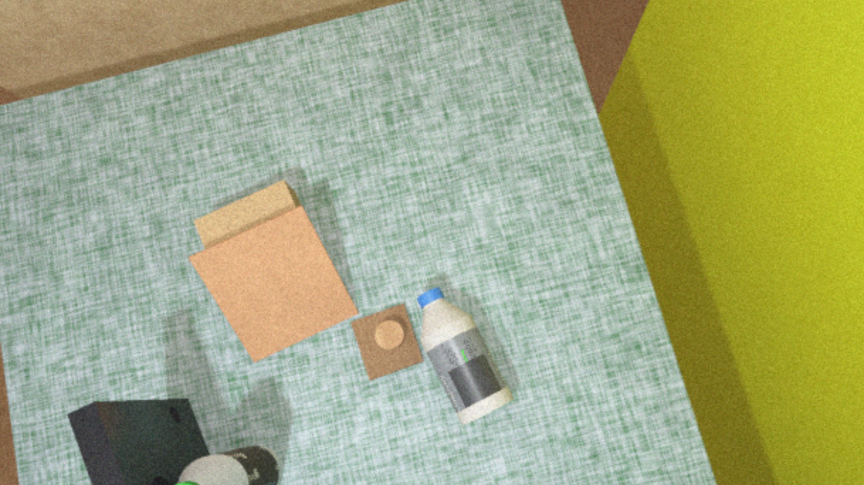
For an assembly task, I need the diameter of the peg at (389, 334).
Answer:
roughly 3.3 cm
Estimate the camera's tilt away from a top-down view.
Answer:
roughly 12°
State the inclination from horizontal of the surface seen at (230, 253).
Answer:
roughly 35°
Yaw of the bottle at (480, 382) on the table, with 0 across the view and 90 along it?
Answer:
roughly 63°
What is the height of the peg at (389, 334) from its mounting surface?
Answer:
roughly 1.7 cm
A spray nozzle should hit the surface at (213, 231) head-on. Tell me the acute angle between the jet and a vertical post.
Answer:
roughly 0°
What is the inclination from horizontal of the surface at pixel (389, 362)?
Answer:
roughly 1°
